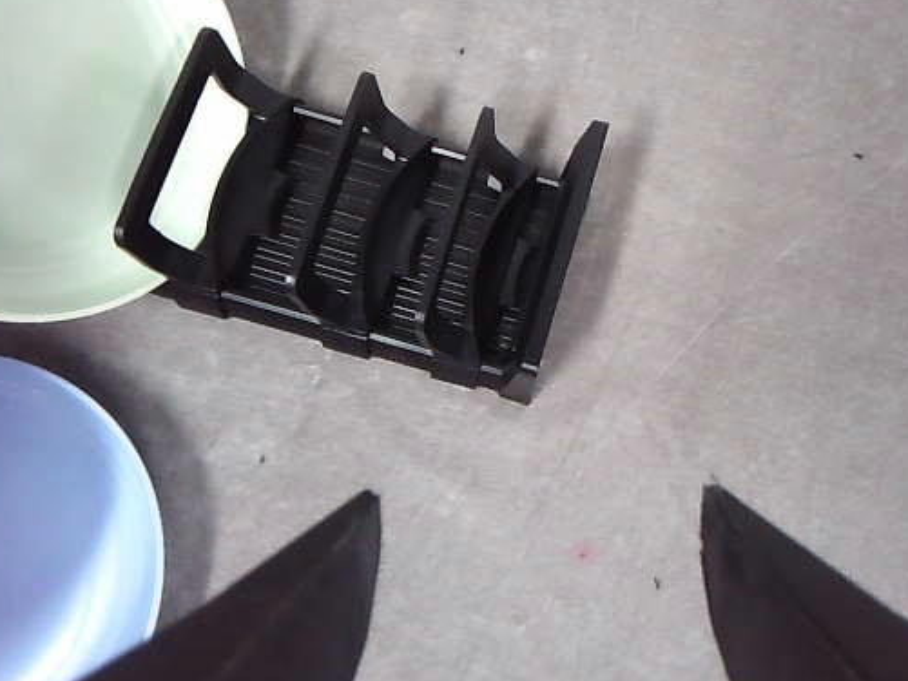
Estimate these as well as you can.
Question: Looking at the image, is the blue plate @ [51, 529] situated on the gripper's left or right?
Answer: Hmm, left.

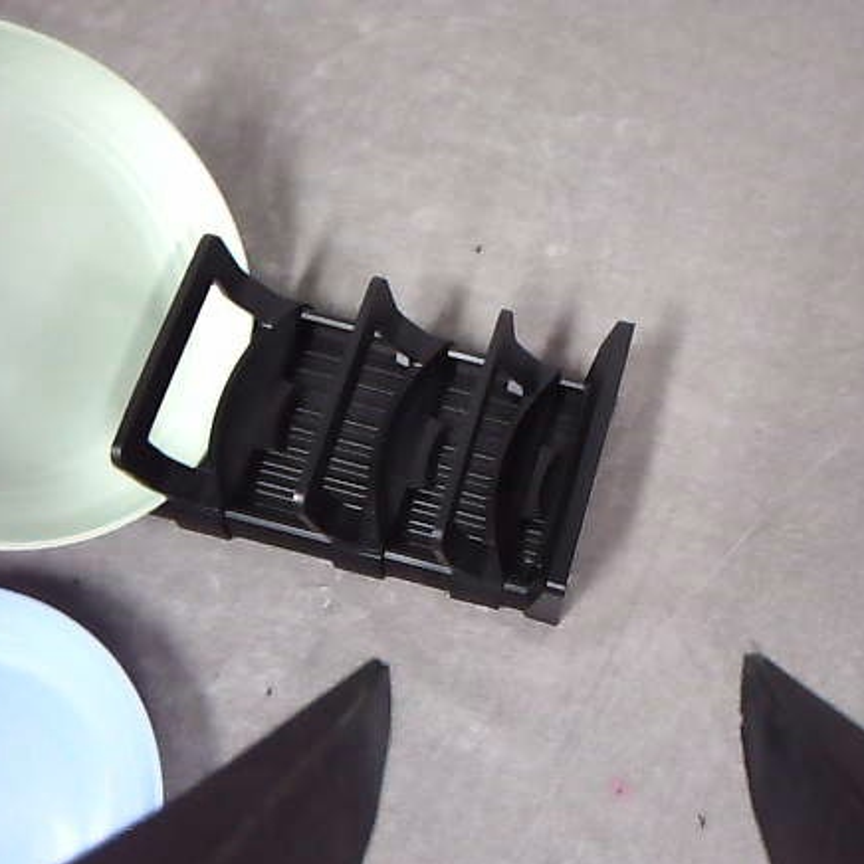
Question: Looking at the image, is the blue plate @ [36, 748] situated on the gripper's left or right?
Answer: Hmm, left.

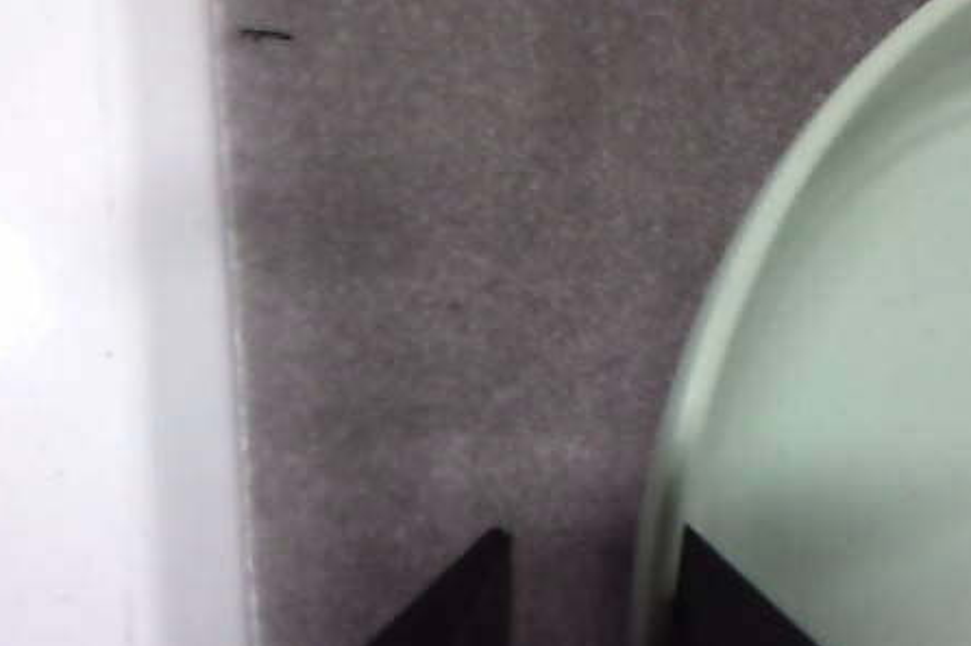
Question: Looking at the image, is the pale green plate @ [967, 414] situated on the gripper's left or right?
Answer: Hmm, right.

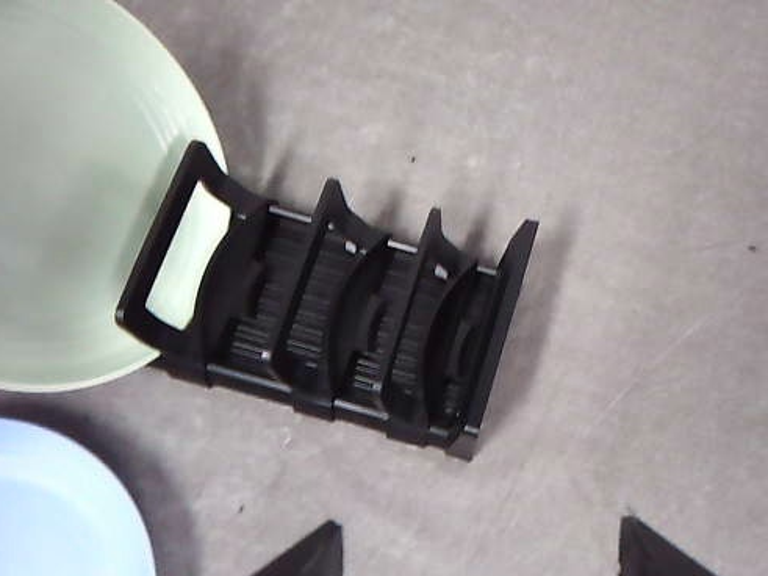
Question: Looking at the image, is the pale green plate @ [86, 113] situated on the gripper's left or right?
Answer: Hmm, left.

